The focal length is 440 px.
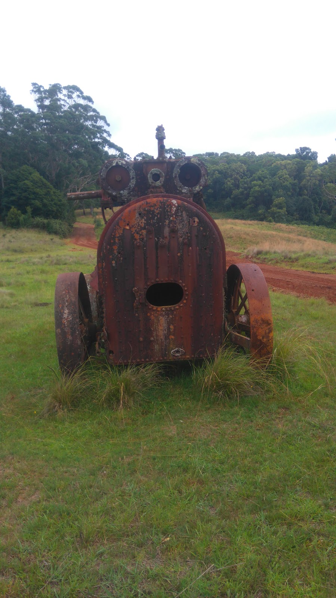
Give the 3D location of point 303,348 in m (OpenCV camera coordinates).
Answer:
(1.60, 0.59, 5.23)

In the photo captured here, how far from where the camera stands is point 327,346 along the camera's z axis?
607cm

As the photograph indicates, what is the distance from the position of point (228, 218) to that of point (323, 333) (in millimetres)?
45898

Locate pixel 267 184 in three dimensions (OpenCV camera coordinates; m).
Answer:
(11.33, -13.07, 50.78)

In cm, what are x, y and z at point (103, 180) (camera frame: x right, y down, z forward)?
(-76, -140, 527)

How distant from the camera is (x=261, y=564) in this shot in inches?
92.4

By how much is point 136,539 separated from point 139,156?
6.90 meters

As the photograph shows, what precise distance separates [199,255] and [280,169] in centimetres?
5424

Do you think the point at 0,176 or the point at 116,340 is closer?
the point at 116,340

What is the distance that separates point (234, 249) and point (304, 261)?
8.65 metres

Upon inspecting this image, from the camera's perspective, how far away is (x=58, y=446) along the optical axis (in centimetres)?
368

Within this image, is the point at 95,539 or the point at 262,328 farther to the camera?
the point at 262,328

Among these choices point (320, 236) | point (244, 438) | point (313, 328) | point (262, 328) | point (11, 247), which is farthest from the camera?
point (320, 236)

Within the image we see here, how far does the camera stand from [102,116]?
175ft

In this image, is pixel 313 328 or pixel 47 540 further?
pixel 313 328

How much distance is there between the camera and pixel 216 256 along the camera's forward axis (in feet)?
15.5

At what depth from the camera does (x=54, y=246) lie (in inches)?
1150

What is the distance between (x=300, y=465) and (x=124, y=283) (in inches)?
94.3

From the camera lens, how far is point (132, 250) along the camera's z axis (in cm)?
457

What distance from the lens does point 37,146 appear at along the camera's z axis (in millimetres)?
47188

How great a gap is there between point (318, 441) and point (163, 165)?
350cm

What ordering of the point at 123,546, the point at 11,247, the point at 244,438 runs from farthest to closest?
the point at 11,247
the point at 244,438
the point at 123,546

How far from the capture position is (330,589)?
219 cm
